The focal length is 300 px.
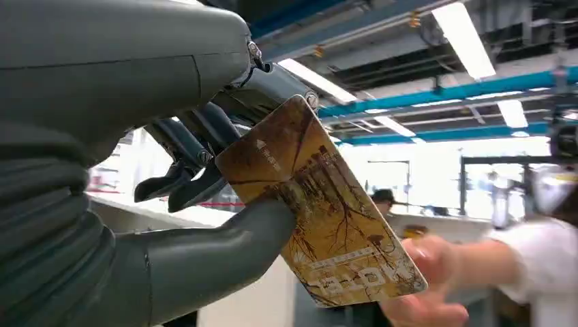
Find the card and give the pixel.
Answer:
(320,218)

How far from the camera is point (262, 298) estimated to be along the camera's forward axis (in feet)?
1.74
